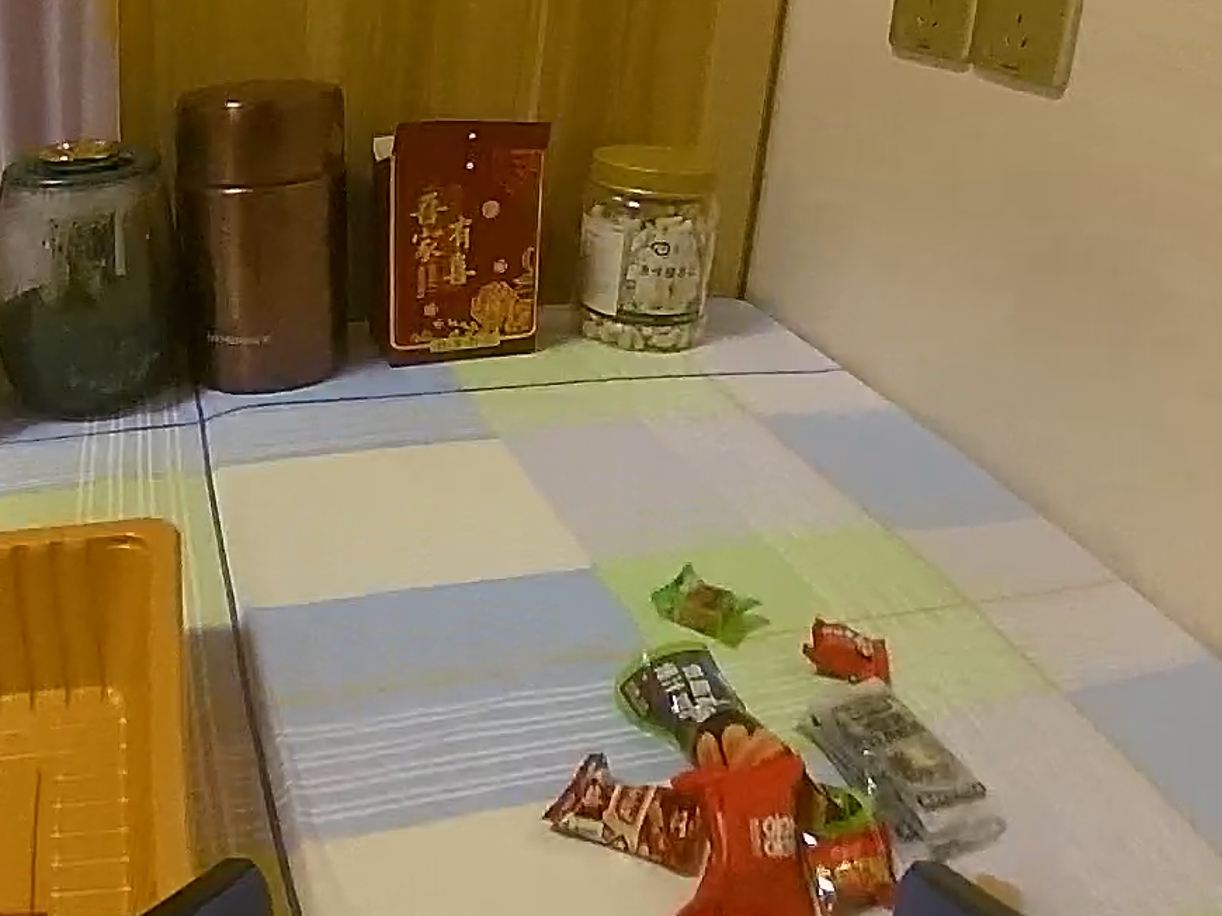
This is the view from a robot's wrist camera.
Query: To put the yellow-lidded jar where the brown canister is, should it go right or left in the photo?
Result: Left
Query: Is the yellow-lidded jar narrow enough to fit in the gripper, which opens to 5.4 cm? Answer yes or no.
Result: No
